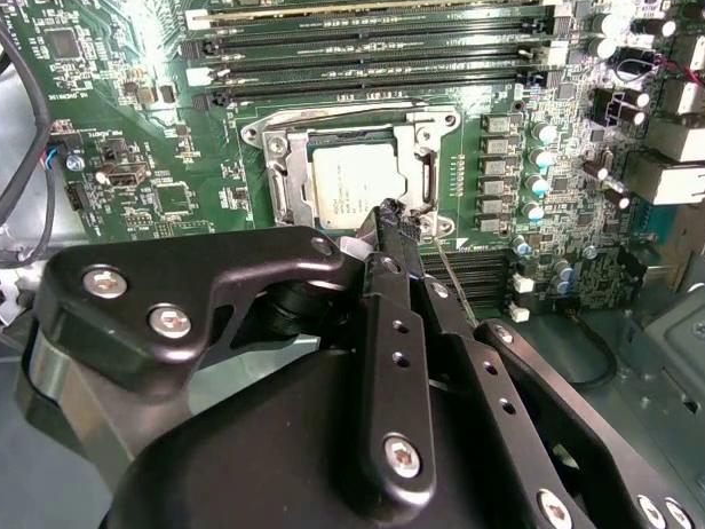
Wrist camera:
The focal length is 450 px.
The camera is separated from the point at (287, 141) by 21.0 cm.
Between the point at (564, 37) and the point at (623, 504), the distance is 18.2 cm.
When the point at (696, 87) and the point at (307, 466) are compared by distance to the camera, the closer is the point at (307, 466).
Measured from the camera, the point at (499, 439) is 7.5 cm away.
